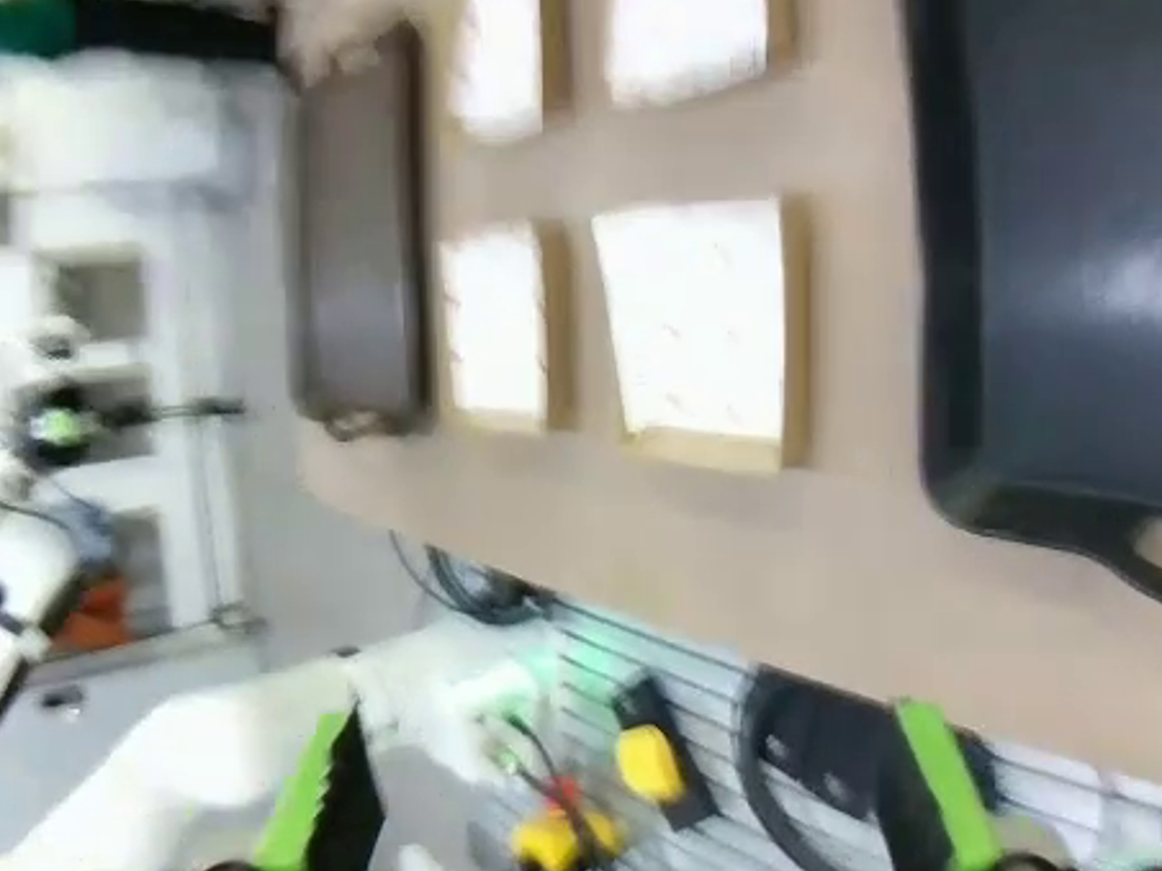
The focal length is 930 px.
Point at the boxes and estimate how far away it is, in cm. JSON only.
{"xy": [695, 319], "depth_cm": 52.3}
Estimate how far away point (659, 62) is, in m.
0.499
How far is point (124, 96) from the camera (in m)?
3.472
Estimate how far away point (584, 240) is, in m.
0.594
